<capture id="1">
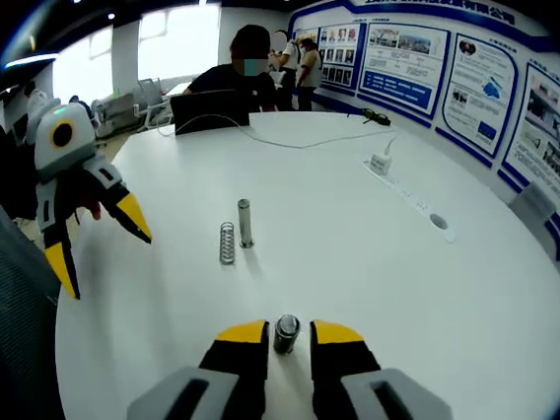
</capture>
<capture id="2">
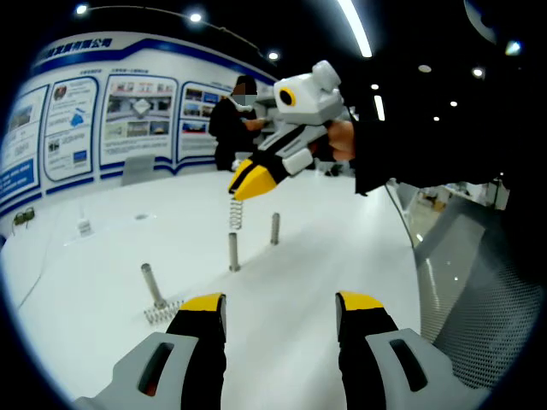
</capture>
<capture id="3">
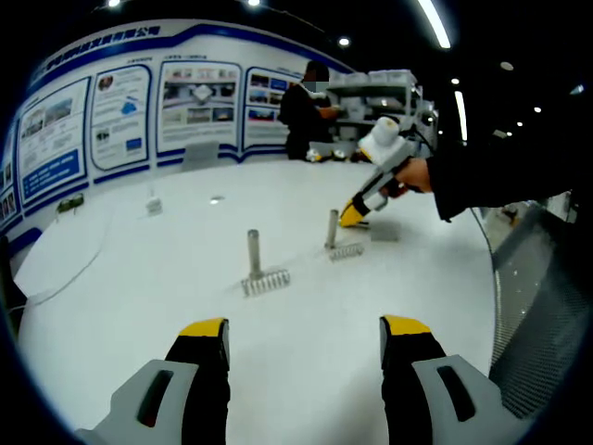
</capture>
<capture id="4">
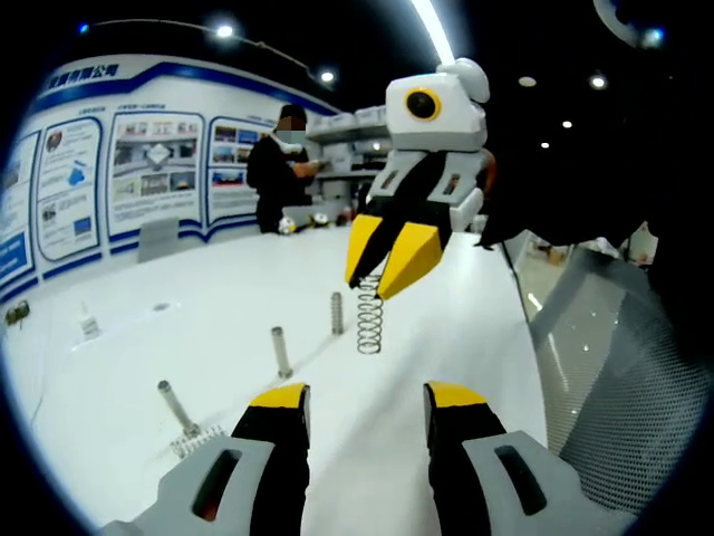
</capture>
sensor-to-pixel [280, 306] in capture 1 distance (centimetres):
17.4
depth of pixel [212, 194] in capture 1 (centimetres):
30.2
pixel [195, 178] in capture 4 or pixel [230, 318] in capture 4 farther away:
pixel [195, 178] in capture 4
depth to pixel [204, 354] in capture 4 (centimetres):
23.9
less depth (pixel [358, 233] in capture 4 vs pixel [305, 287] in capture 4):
pixel [358, 233] in capture 4
